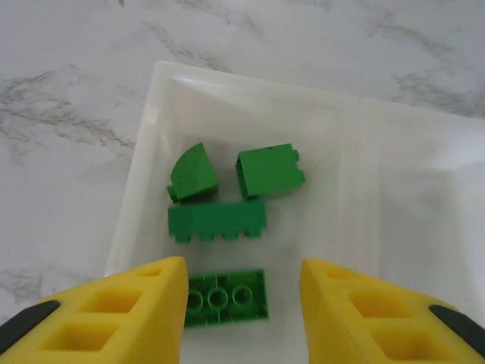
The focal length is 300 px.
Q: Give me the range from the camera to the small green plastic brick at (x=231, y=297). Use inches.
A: 7.6 inches
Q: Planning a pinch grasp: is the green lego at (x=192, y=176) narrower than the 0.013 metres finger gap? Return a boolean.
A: False
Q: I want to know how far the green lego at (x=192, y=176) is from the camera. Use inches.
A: 7.8 inches
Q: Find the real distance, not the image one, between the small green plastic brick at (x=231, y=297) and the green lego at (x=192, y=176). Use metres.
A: 0.083 metres
